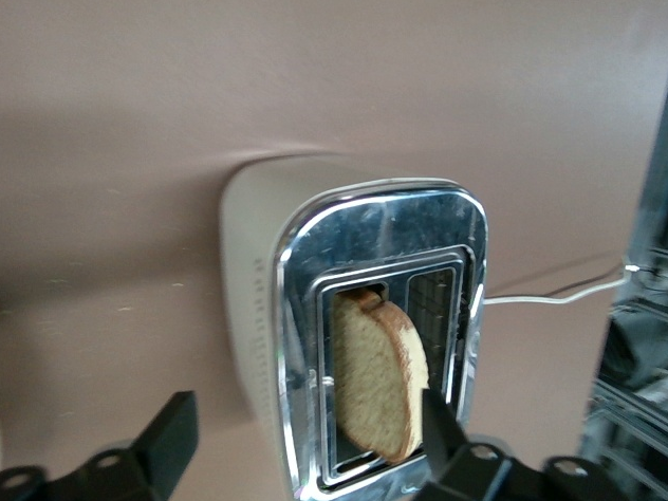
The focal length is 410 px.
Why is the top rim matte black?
It isn't; it's shiny silver metal.
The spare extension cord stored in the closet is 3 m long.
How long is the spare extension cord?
The spare extension cord is 3 m long.
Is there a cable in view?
Yes, a white cable runs along the right side.
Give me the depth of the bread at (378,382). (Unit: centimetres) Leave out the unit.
23.6
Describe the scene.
A cream toaster with a shiny metal top stands on a pinkish-beige surface, with a slice of bread in one of its slots. Black gripper fingers reach in from the bottom of the view. A white cable and some metal framework are at the right.
